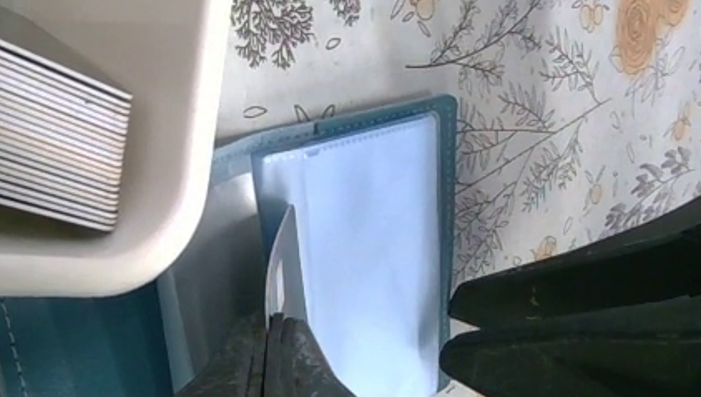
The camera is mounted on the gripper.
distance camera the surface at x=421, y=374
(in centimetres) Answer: 23.3 centimetres.
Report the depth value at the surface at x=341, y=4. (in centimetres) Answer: 20.0 centimetres.
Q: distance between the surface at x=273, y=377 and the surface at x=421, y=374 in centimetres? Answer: 13.8 centimetres.
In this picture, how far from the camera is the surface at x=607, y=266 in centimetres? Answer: 22.9 centimetres.
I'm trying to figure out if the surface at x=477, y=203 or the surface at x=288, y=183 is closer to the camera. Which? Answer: The surface at x=288, y=183.
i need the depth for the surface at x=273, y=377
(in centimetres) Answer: 10.3 centimetres.
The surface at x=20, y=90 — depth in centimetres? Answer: 8.7 centimetres.
